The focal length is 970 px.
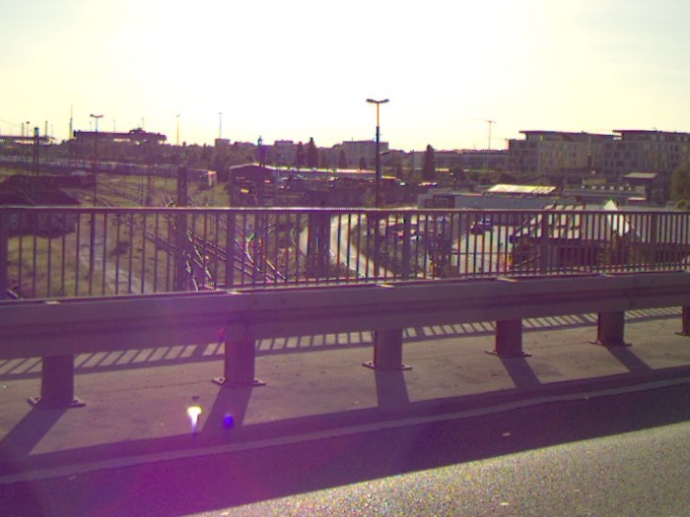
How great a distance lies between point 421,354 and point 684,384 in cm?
201

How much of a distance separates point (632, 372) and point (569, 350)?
1.81ft

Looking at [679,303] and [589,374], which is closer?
[589,374]

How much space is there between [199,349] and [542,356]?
2786mm

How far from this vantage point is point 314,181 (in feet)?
90.5

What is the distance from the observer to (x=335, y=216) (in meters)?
10.7

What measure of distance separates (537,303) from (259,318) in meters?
2.71

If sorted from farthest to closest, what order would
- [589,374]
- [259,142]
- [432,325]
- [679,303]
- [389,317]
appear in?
1. [259,142]
2. [679,303]
3. [432,325]
4. [589,374]
5. [389,317]

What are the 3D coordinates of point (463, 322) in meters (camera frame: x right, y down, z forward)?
(1.11, 0.57, 9.45)

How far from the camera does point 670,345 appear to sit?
919 centimetres

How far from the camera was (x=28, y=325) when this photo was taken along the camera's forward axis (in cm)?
565

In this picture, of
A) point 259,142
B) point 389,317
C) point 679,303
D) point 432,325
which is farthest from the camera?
point 259,142

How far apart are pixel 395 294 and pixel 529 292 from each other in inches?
56.2

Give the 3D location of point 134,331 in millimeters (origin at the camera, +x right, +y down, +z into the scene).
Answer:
(-1331, 439, 6062)

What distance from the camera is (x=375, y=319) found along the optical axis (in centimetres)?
725

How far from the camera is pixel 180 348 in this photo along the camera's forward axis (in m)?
7.53

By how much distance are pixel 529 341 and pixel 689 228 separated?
287 inches

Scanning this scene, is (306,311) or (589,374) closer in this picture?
(306,311)

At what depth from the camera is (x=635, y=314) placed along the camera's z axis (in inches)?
420

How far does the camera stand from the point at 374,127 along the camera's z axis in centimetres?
4337

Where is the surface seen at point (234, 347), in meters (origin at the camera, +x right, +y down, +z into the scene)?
(-0.78, 0.58, 6.74)

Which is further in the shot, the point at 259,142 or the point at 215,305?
the point at 259,142

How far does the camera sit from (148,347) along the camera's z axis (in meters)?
7.47
